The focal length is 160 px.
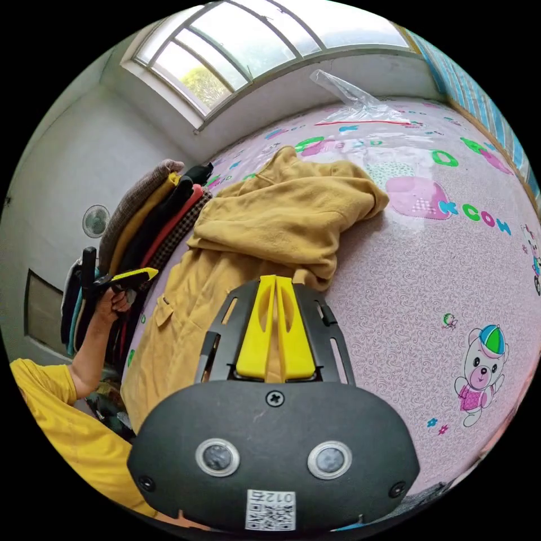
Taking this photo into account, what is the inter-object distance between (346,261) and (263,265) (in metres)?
0.157

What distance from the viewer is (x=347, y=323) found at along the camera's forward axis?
212 mm

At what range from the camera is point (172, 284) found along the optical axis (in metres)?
0.464

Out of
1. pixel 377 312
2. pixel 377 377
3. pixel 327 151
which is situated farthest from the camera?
pixel 327 151

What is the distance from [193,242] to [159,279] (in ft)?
1.228

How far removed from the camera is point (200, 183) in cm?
109.3

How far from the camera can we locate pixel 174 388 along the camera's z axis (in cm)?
28.5

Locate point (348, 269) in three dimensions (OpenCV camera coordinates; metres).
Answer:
(0.131, -0.008, 0.248)

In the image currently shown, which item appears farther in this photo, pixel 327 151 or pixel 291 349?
pixel 327 151

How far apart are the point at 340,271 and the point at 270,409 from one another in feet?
0.815

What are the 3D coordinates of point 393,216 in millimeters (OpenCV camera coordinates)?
(236, -110, 238)

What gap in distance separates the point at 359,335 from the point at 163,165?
842mm

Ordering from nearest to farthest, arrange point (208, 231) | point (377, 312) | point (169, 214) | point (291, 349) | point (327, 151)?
point (291, 349), point (377, 312), point (208, 231), point (327, 151), point (169, 214)

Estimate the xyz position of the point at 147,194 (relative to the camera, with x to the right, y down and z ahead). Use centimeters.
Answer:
(-53.5, -34.1, 50.0)

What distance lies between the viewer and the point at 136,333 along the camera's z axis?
56.4 centimetres

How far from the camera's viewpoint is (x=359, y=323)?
0.203 metres

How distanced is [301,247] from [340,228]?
0.243ft

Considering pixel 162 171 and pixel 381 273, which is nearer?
pixel 381 273

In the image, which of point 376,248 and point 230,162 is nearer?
point 376,248

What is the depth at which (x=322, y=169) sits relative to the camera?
31.9cm

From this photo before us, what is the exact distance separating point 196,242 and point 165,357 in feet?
1.152

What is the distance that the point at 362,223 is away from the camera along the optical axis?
27.0 cm

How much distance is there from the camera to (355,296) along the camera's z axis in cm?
22.3
